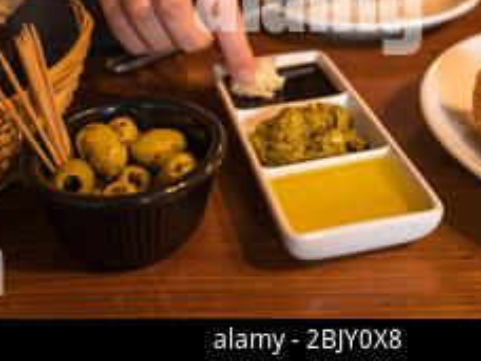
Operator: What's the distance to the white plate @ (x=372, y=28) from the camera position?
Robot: 84.9 cm
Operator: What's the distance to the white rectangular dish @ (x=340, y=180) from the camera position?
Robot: 67.3 cm
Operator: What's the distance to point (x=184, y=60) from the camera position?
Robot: 84.0 cm
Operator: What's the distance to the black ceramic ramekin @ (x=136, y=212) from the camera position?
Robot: 61.3 cm
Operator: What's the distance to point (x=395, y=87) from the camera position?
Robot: 80.4 cm
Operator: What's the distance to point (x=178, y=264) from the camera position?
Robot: 64.0 cm
